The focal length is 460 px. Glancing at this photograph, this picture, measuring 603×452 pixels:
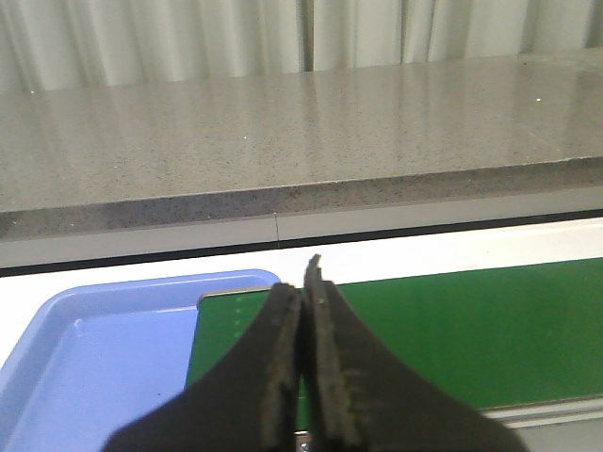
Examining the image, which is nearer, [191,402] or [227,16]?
[191,402]

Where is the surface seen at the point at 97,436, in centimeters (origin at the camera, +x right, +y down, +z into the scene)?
(-17.1, 19.3, 38.8)

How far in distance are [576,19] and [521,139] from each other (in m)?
0.719

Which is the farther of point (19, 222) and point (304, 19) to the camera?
point (304, 19)

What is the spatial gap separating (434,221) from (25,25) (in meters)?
1.020

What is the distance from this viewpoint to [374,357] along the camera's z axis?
0.262 ft

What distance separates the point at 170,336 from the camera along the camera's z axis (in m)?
0.485

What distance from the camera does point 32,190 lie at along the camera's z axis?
0.615 m

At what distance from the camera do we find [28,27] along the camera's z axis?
1.068m

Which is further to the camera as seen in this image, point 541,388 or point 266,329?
point 541,388

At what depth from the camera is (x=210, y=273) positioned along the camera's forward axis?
529mm

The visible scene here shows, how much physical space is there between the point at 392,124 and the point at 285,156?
8.01 inches

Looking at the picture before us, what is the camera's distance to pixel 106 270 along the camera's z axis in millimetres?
600

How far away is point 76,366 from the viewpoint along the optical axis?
45.8cm

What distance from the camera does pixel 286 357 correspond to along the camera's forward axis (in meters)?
0.085

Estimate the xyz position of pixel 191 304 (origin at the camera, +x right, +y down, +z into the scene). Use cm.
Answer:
(-12.5, 11.2, 52.2)

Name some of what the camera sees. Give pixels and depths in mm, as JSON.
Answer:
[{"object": "blue tray", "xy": [84, 367], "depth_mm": 457}, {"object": "belt", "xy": [452, 325], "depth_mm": 384}]

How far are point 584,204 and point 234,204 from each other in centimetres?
47.2
